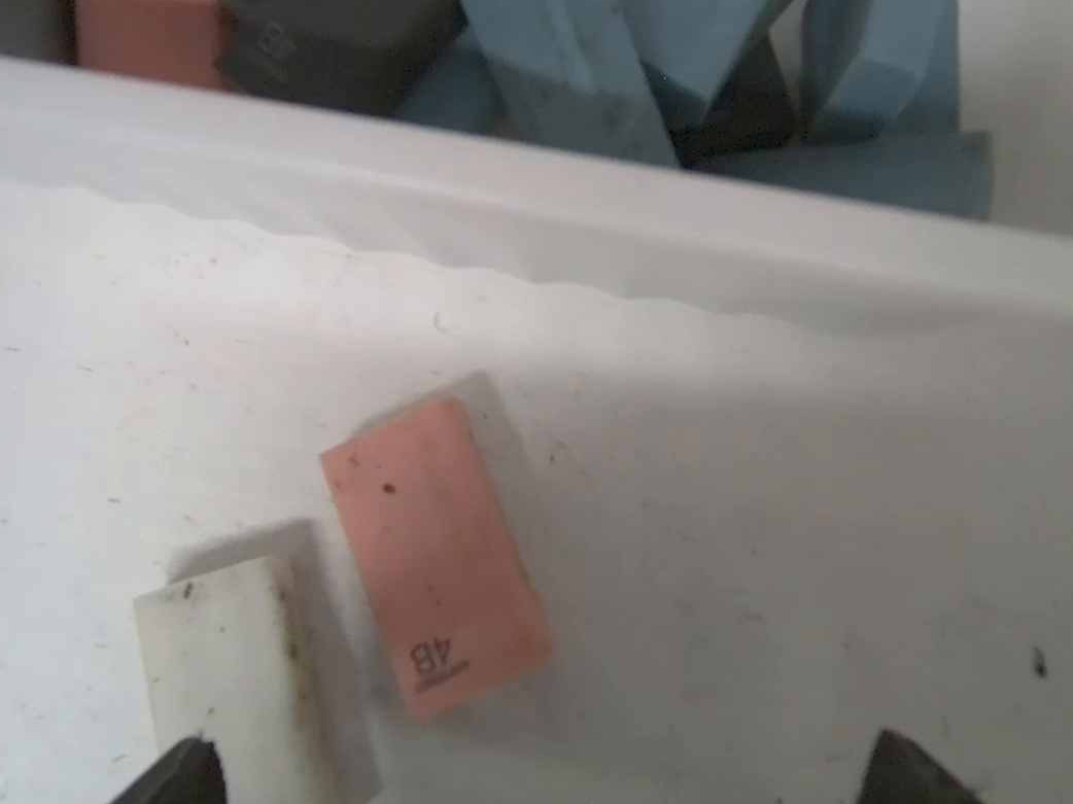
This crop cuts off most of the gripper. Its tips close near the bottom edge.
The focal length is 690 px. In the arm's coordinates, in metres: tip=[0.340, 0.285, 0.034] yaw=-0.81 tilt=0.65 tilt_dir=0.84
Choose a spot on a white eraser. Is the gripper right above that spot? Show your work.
White eraser: pixel (241, 701)
Going straight down, the gripper lands at: (551, 724)
Offset right in the picture ≈ -0.050 m
Offset up in the picture ≈ 0.004 m
Picture right, in the arm's axes = (cos(yaw), sin(yaw)) = (cos(-0.81), sin(-0.81)) = (0.689, -0.724)
Picture up, in the arm's axes = (-sin(yaw), cos(yaw)) = (0.724, 0.689)
Move = offset right × picture right + offset up × picture up = -0.050 × (0.689, -0.724) + 0.004 × (0.724, 0.689) = (-0.032, 0.039) m
Target = tip + move = (0.340, 0.285) + (-0.032, 0.039) = (0.308, 0.324) m
Distance to move = √((-0.032)² + 0.039²) = 0.050 m
Lined up (within 0.02 m)? 0.050 ≥ 0.02, so no
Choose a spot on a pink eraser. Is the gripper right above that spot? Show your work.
Pink eraser: pixel (437, 562)
Going straight down, the gripper lands at: (551, 724)
Offset right in the picture ≈ -0.018 m
Offset up in the picture ≈ 0.026 m
Picture right, in the arm's axes = (cos(yaw), sin(yaw)) = (cos(-0.81), sin(-0.81)) = (0.689, -0.724)
Picture up, in the arm's axes = (-sin(yaw), cos(yaw)) = (0.724, 0.689)
Move = offset right × picture right + offset up × picture up = -0.018 × (0.689, -0.724) + 0.026 × (0.724, 0.689) = (0.006, 0.031) m
Target = tip + move = (0.340, 0.285) + (0.006, 0.031) = (0.346, 0.316) m
Distance to move = √(0.006² + 0.031²) = 0.032 m
Lined up (within 0.02 m)? 0.032 ≥ 0.02, so no
